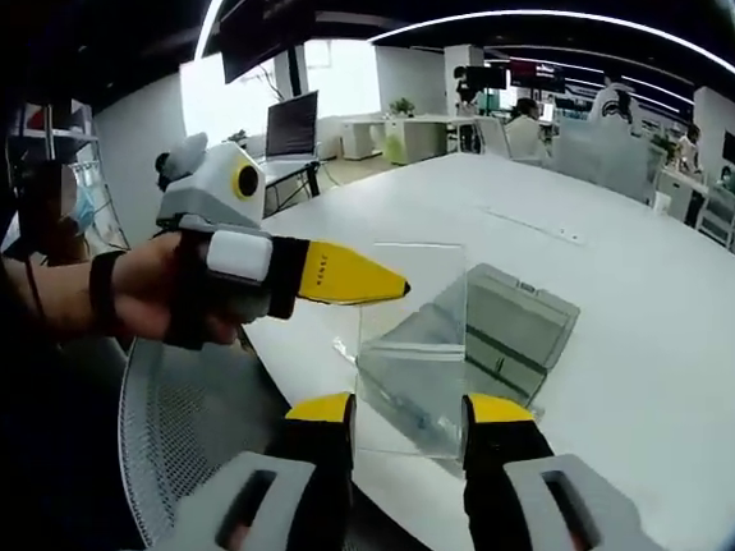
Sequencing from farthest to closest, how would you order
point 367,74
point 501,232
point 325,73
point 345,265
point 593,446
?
point 367,74
point 325,73
point 501,232
point 593,446
point 345,265

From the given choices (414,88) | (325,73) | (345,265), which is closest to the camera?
(345,265)

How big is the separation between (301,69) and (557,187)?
4.529 m

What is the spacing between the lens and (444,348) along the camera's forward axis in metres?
0.112

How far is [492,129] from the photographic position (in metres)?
1.844

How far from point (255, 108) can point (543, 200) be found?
13.538 feet

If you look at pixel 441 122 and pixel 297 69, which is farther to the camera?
pixel 441 122

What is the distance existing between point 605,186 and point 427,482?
126.8 cm

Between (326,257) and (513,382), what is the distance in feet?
0.821

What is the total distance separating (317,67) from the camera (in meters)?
3.580

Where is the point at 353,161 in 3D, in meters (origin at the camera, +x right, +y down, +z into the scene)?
(-0.272, -1.919, 4.285)

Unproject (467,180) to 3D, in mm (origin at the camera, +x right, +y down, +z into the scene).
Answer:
(323, -315, 810)

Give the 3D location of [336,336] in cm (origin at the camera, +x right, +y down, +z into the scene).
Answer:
(-4.2, 8.2, 35.6)

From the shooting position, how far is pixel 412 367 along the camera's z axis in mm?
112

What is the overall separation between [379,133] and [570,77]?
405.8 centimetres

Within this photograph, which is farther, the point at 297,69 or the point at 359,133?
the point at 359,133

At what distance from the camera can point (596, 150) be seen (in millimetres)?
747

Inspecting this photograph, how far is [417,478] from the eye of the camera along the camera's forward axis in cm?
19.2

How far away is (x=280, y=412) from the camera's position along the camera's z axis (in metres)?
0.271

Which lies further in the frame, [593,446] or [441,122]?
[441,122]

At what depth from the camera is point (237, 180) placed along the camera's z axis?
0.158 metres

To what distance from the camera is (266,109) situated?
3.329 m

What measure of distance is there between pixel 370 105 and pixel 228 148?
520.9 centimetres
